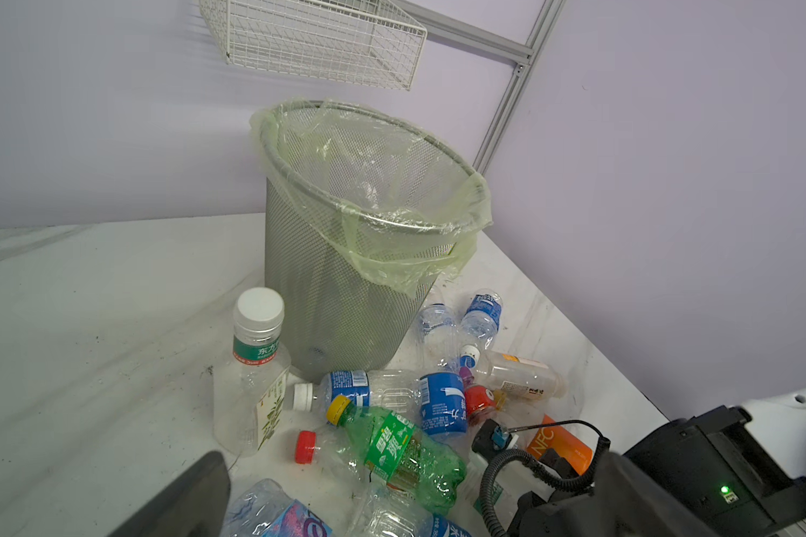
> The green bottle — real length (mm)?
About 162 mm
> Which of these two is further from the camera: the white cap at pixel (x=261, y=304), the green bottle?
The green bottle
